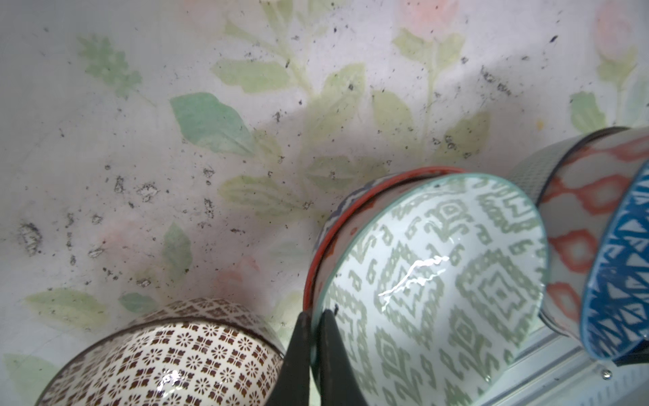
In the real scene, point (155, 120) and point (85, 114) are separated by 1.4 inches, point to point.
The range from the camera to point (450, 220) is 4.9 inches.
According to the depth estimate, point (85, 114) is 5.1 inches from the camera.
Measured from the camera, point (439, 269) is 5.3 inches away.
